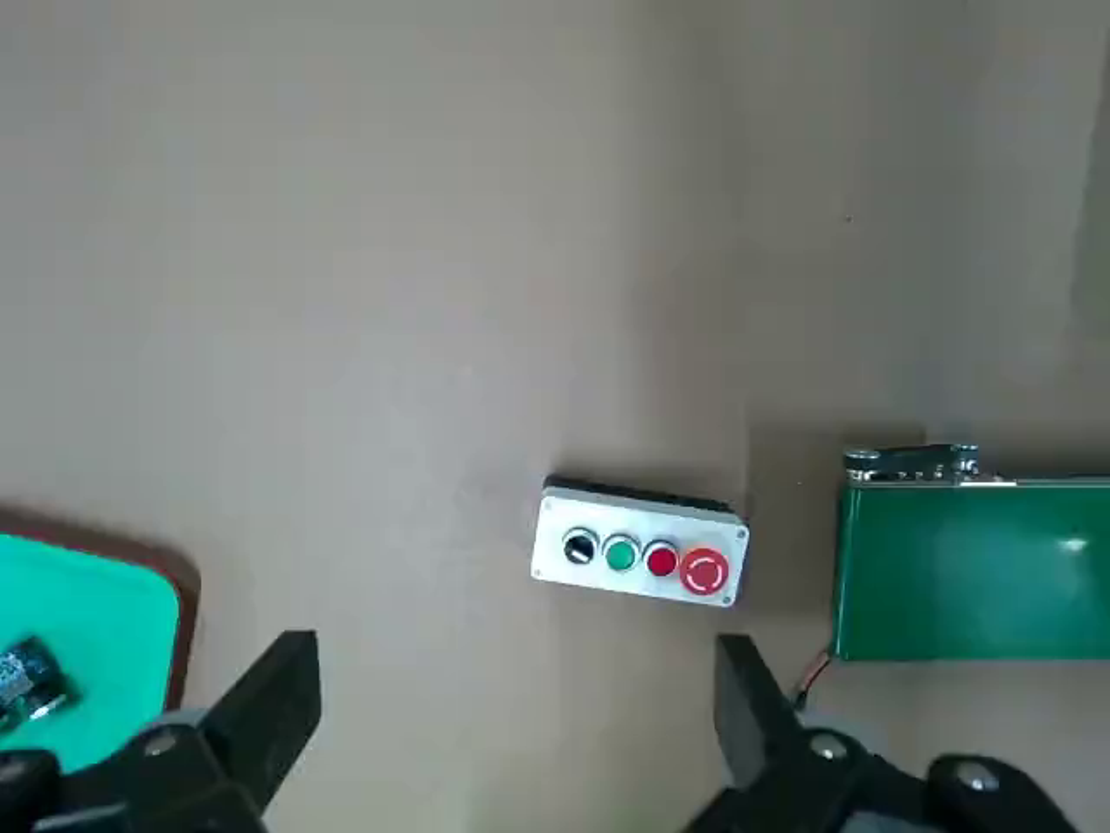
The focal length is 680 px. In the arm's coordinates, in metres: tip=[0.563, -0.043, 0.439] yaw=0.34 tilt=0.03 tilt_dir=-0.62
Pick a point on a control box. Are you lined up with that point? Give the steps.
Control box: at (656, 545)
Where the gripper would land: (548, 408)
Error right in the image ≈ 0.086 m
Error up in the image ≈ -0.102 m
Image right, in the arm's axes = (cos(yaw), sin(yaw)) = (cos(0.34), sin(0.34)) = (0.943, 0.333)
Image up, in the arm's axes = (-sin(yaw), cos(yaw)) = (-0.333, 0.943)
Move = error right · image right + error up · image up = 0.086 · (0.943, 0.333) + (-0.102) · (-0.333, 0.943) = (0.115, -0.068) m
Goal = tip + move = (0.563, -0.043) + (0.115, -0.068) = (0.678, -0.111) m
Distance to move = √(0.115² + (-0.068)²) = 0.134 m
Lined up (within 0.02 m)? 0.134 ≥ 0.02, so no
